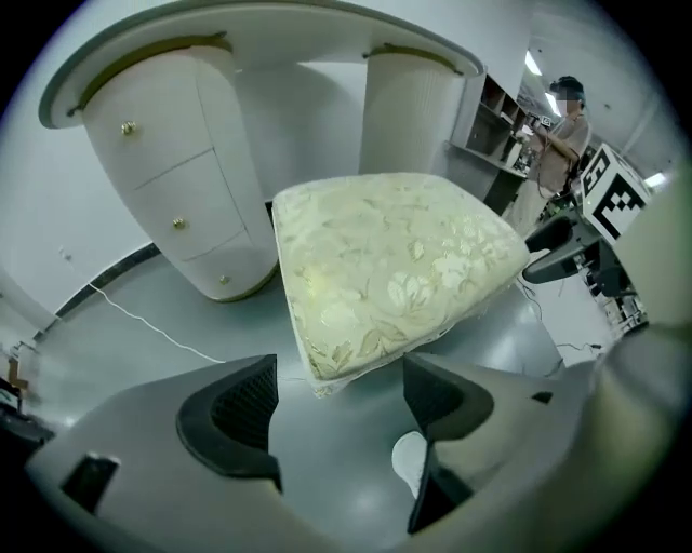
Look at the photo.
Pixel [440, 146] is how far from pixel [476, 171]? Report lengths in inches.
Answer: 12.3 inches
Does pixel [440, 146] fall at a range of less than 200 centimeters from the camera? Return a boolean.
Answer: true
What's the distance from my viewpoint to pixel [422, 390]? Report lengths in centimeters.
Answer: 6.8 centimeters
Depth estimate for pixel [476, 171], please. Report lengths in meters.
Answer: 0.811 meters
